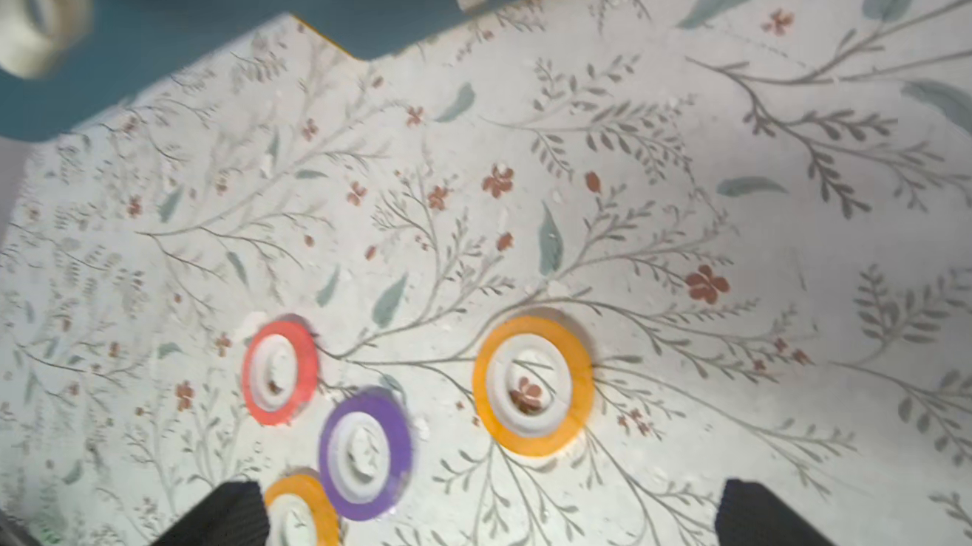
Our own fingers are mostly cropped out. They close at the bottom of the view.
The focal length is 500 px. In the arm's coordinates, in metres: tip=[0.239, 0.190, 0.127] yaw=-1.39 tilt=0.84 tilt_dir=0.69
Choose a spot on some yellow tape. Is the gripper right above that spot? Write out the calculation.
Yellow tape: at (542, 327)
Going straight down, the gripper lands at: (635, 438)
Gap right in the image ≈ -0.037 m
Gap up in the image ≈ 0.041 m
Image right, in the arm's axes = (cos(yaw), sin(yaw)) = (cos(-1.39), sin(-1.39)) = (0.180, -0.984)
Image up, in the arm's axes = (-sin(yaw), cos(yaw)) = (0.984, 0.180)
Move = gap right * image right + gap up * image up = -0.037 * (0.180, -0.984) + 0.041 * (0.984, 0.180) = (0.034, 0.044) m
New position = tip + move = (0.239, 0.190) + (0.034, 0.044) = (0.273, 0.234) m
Length of the move = sqrt(0.034^2 + 0.044^2) = 0.056 m
Lined up (within 0.02 m)? 0.056 >= 0.02, so no
